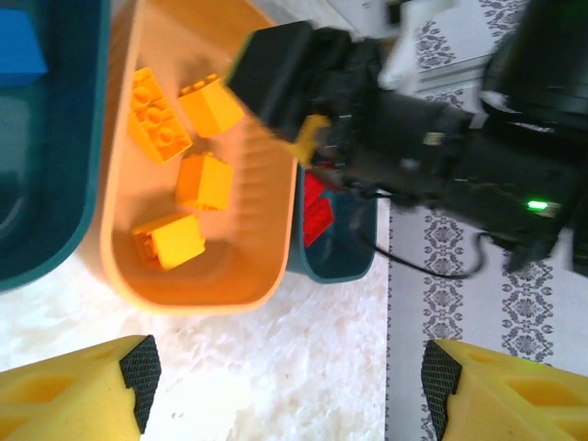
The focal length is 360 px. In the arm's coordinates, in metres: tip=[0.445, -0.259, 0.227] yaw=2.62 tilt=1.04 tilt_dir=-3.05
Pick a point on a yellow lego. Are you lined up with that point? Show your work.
Yellow lego: at (168, 241)
Spot straight below the gripper: (12, 292)
Offset right in the picture: about 0.082 m
Offset up in the picture: about 0.032 m
Picture right, in the arm's axes = (cos(yaw), sin(yaw)) = (cos(2.62), sin(2.62)) = (-0.867, 0.498)
Picture up, in the arm's axes = (-sin(yaw), cos(yaw)) = (-0.498, -0.867)
Move = offset right * picture right + offset up * picture up = 0.082 * (-0.867, 0.498) + 0.032 * (-0.498, -0.867) = (-0.087, 0.013) m
Target = tip + move = (0.445, -0.259) + (-0.087, 0.013) = (0.358, -0.246) m
Distance to move = sqrt((-0.087)^2 + 0.013^2) = 0.088 m
Lined up (within 0.02 m)? 0.088 >= 0.02, so no
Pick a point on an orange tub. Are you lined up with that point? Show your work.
Orange tub: at (188, 40)
Spot straight below the gripper: (12, 292)
Offset right in the picture: about 0.113 m
Offset up in the picture: about 0.205 m
Picture right, in the arm's axes = (cos(yaw), sin(yaw)) = (cos(2.62), sin(2.62)) = (-0.867, 0.498)
Picture up, in the arm's axes = (-sin(yaw), cos(yaw)) = (-0.498, -0.867)
Move = offset right * picture right + offset up * picture up = 0.113 * (-0.867, 0.498) + 0.205 * (-0.498, -0.867) = (-0.200, -0.121) m
Target = tip + move = (0.445, -0.259) + (-0.200, -0.121) = (0.245, -0.380) m
Distance to move = sqrt((-0.200)^2 + (-0.121)^2) = 0.234 m
Lined up (within 0.02 m)? 0.234 >= 0.02, so no
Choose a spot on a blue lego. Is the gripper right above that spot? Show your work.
Blue lego: at (23, 64)
Spot straight below the gripper: (12, 292)
Offset right in the picture: about -0.012 m, ignoring height (the point only appears right of the landing spot because of the viewpoint)
Offset up in the picture: about 0.126 m
Picture right, in the arm's axes = (cos(yaw), sin(yaw)) = (cos(2.62), sin(2.62)) = (-0.867, 0.498)
Picture up, in the arm's axes = (-sin(yaw), cos(yaw)) = (-0.498, -0.867)
Move = offset right * picture right + offset up * picture up = -0.012 * (-0.867, 0.498) + 0.126 * (-0.498, -0.867) = (-0.052, -0.115) m
Target = tip + move = (0.445, -0.259) + (-0.052, -0.115) = (0.393, -0.374) m
Distance to move = sqrt((-0.052)^2 + (-0.115)^2) = 0.126 m
Lined up (within 0.02 m)? 0.126 >= 0.02, so no
